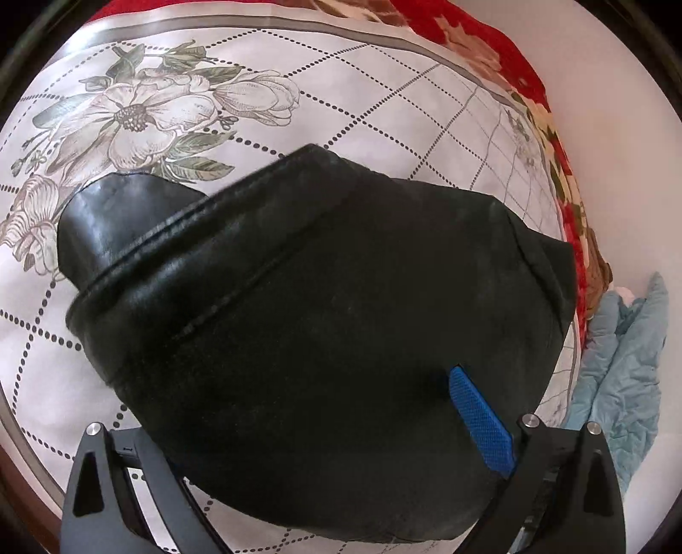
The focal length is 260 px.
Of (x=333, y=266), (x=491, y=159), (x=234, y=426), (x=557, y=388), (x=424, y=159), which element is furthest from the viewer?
(x=557, y=388)

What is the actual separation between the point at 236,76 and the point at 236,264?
120 millimetres

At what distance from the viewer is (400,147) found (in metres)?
0.172

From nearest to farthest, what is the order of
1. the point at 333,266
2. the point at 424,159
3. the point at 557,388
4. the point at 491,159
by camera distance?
1. the point at 333,266
2. the point at 424,159
3. the point at 491,159
4. the point at 557,388

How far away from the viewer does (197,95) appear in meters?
0.098

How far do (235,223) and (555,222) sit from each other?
59.2 centimetres

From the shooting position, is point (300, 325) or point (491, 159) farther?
point (491, 159)

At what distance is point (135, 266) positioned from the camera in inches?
3.24

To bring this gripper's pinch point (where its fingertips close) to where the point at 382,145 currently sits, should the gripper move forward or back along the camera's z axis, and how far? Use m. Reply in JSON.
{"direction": "forward", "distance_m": 0.032}

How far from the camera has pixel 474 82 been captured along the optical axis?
0.269 metres

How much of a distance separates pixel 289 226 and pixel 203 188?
0.160 ft

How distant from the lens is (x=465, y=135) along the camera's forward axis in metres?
0.225

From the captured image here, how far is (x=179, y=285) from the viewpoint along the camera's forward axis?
91 mm

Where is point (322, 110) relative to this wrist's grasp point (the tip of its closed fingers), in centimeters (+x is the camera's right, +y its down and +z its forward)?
(-1.5, -15.0, 0.9)

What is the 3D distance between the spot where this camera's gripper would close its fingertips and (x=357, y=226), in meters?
0.067

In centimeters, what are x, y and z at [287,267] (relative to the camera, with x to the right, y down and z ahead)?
(-2.6, -0.9, 11.3)

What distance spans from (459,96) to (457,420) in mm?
337

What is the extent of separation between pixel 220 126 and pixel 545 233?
48.2 centimetres

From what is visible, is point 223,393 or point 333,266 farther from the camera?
point 333,266

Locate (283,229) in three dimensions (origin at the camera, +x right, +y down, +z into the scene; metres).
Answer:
(-0.029, -0.027, 0.115)

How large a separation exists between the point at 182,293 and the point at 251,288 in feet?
0.098

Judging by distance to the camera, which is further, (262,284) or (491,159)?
(491,159)

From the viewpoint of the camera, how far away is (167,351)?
8.3cm

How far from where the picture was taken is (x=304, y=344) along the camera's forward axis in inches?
4.29

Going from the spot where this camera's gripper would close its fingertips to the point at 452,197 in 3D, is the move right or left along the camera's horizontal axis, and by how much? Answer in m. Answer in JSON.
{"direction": "right", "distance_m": 0.078}

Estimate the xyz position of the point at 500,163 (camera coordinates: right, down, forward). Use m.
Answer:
(0.198, -0.161, 0.267)

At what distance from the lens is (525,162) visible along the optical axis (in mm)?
336
